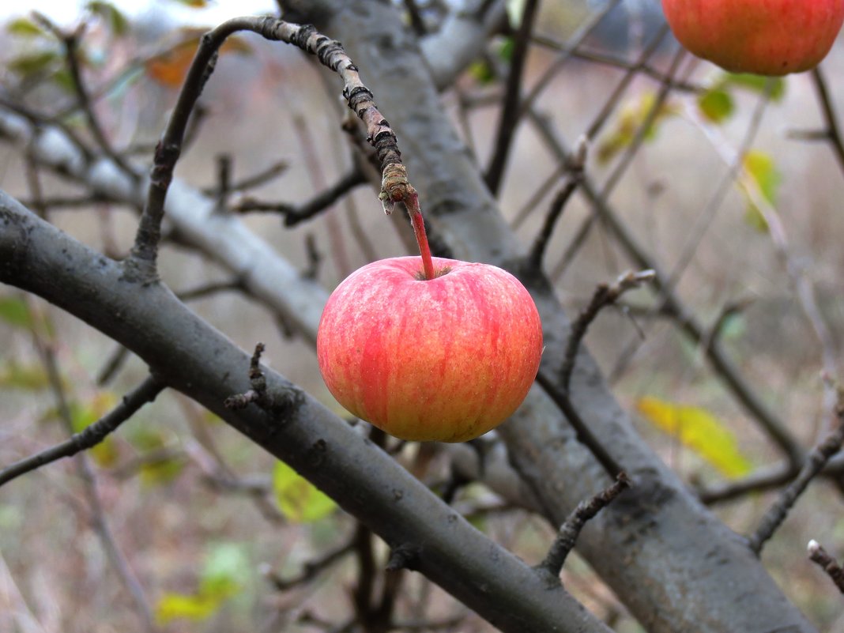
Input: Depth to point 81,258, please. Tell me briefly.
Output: 38.2 cm, roughly.
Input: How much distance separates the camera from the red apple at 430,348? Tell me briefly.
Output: 32.9 cm.
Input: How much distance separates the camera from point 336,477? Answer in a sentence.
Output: It's about 39.7 cm away.
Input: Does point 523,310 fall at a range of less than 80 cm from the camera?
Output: yes
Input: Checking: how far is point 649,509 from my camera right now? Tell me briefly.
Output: Roughly 47.3 cm.
